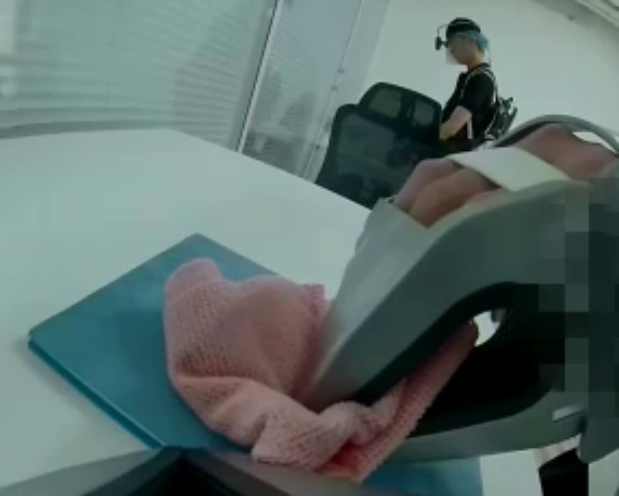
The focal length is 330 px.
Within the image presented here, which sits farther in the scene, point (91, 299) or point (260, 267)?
point (260, 267)

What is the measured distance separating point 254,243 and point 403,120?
4.427ft

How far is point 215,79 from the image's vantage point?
0.765m

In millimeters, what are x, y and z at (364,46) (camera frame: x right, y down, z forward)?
(479, -1452, 2371)

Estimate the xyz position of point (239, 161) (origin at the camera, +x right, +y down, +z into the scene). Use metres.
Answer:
(-0.115, -0.152, 0.560)

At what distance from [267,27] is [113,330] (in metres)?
1.045

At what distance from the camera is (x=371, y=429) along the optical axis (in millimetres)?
106

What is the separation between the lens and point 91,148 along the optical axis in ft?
1.168

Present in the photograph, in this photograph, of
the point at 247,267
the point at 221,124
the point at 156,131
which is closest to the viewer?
the point at 247,267

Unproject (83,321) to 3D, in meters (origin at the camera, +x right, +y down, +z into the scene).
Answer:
(-0.102, 0.033, 0.122)

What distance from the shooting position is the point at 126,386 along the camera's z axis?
109 millimetres

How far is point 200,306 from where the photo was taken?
124 millimetres

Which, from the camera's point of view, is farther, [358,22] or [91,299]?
[358,22]

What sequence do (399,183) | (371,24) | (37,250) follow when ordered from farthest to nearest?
(371,24) → (399,183) → (37,250)

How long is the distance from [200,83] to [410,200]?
732mm

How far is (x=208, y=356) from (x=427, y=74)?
11.381ft

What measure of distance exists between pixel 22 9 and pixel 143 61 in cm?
25.8

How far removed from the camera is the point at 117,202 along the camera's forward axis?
254mm

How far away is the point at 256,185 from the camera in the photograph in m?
0.464

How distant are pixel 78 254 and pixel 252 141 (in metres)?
1.042

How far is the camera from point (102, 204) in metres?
0.240

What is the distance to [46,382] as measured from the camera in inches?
3.73

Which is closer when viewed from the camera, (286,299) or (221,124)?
(286,299)
